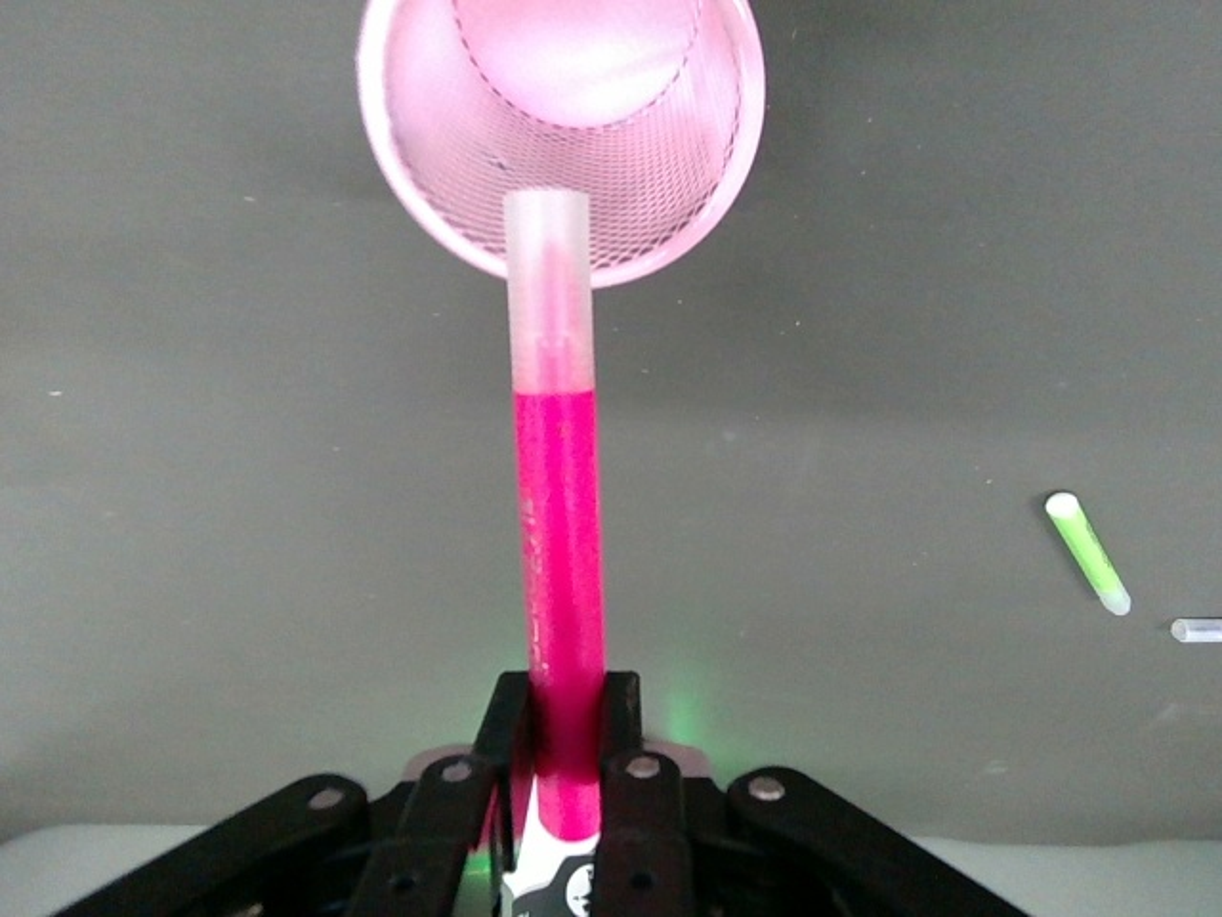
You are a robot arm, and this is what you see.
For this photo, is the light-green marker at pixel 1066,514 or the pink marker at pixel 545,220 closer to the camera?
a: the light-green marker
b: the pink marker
b: the pink marker
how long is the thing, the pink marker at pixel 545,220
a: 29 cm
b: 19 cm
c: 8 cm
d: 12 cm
d: 12 cm
